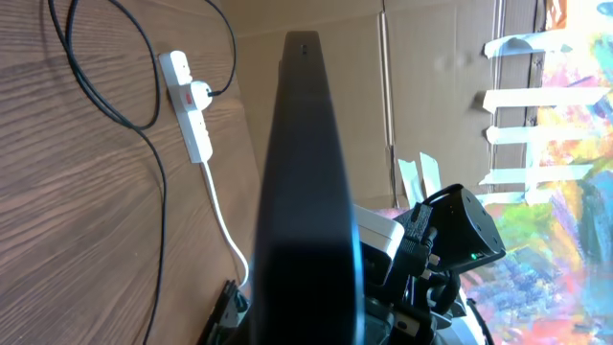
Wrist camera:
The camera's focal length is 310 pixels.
[INFO] pixel column 596, row 195 camera range: 969mm
[INFO] pixel column 510, row 213 camera range: 1020mm
[INFO] pixel column 521, row 240 camera range: 1052mm
[INFO] pixel column 226, row 251 camera range: 724mm
[INFO] pixel column 491, row 271 camera range: 1106mm
[INFO] pixel column 27, row 192 camera range: 295mm
[INFO] pixel column 54, row 288 camera range: 309mm
